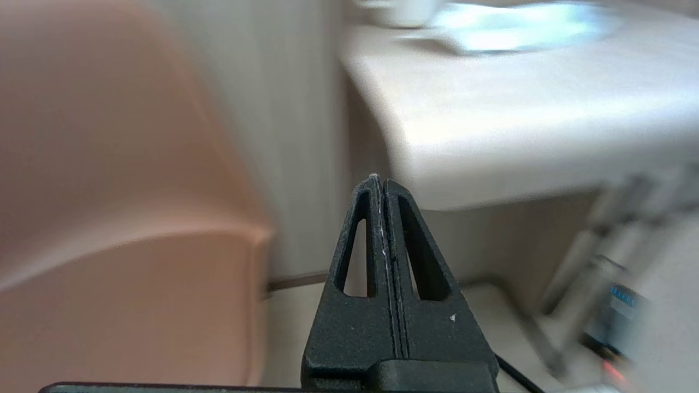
Question: Tell me the distance from the camera to the spot at pixel (426,100).
Answer: about 31 cm

Question: What's the camera depth reading for the spot at pixel (170,185)?
Answer: about 58 cm

Question: Estimate the distance that separates the spot at pixel (426,100) and the spot at pixel (170,185).
Answer: about 45 cm

Question: Given the spot at pixel (379,109) and the spot at pixel (199,281), return the one closer to the camera.
Answer: the spot at pixel (379,109)

Question: Does the spot at pixel (73,55) fall at a range of less than 20 cm from the camera? (yes/no)
Answer: no

